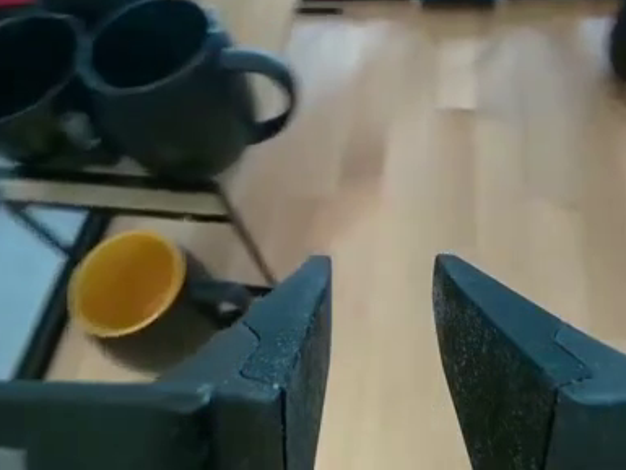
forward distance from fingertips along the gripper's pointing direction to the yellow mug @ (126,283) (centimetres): 29
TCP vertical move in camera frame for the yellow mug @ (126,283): down
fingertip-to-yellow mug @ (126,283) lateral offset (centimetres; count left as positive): 18
